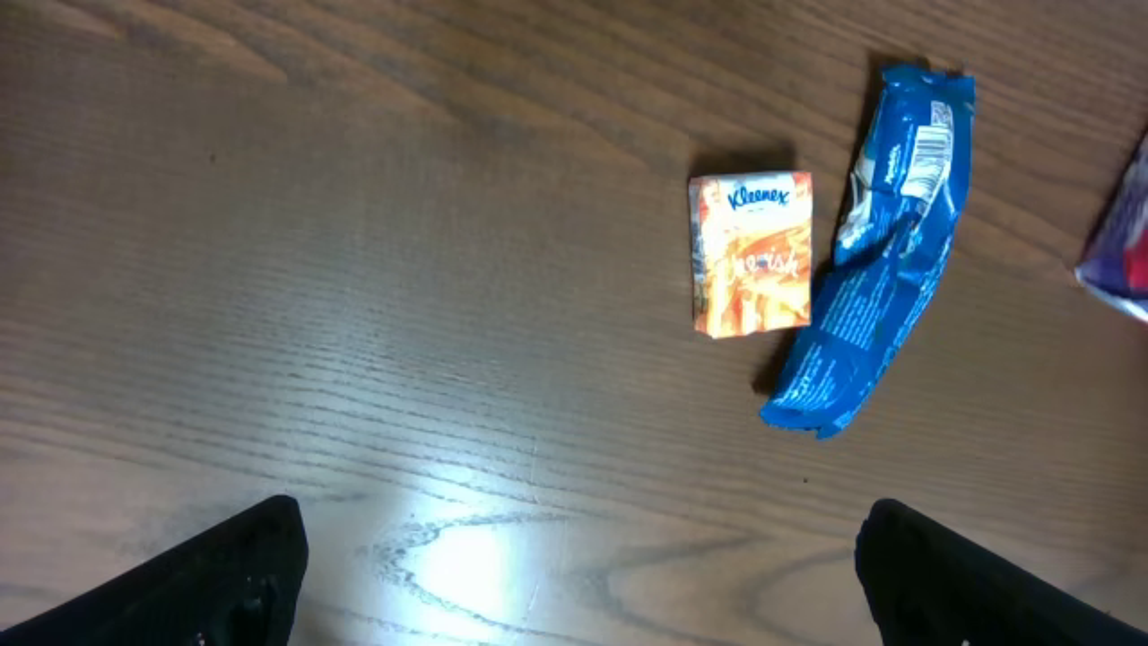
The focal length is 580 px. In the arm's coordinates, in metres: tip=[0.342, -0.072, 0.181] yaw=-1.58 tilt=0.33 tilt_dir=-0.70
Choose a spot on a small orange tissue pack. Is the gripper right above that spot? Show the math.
Small orange tissue pack: at (750, 209)
Where the gripper would land: (489, 316)
Offset right in the image ≈ 0.115 m
Offset up in the image ≈ 0.052 m
Image right, in the arm's axes = (cos(yaw), sin(yaw)) = (cos(-1.58), sin(-1.58)) = (-0.009, -1.000)
Image up, in the arm's axes = (-sin(yaw), cos(yaw)) = (1.000, -0.009)
Move = offset right × image right + offset up × image up = 0.115 × (-0.009, -1.000) + 0.052 × (1.000, -0.009) = (0.051, -0.115) m
New position = tip + move = (0.342, -0.072) + (0.051, -0.115) = (0.393, -0.187) m
Length of the move = √(0.051² + (-0.115)²) = 0.126 m
Lined up (within 0.02 m)? 0.126 ≥ 0.02, so no
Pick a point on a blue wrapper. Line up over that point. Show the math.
Blue wrapper: at (915, 162)
Where the gripper would land: (489, 316)
Offset right in the image ≈ 0.197 m
Offset up in the image ≈ 0.075 m
Image right, in the arm's axes = (cos(yaw), sin(yaw)) = (cos(-1.58), sin(-1.58)) = (-0.009, -1.000)
Image up, in the arm's axes = (-sin(yaw), cos(yaw)) = (1.000, -0.009)
Move = offset right × image right + offset up × image up = 0.197 × (-0.009, -1.000) + 0.075 × (1.000, -0.009) = (0.073, -0.198) m
New position = tip + move = (0.342, -0.072) + (0.073, -0.198) = (0.415, -0.270) m
Length of the move = √(0.073² + (-0.198)²) = 0.211 m
Lined up before moving (within 0.02 m)? 0.211 ≥ 0.02, so no
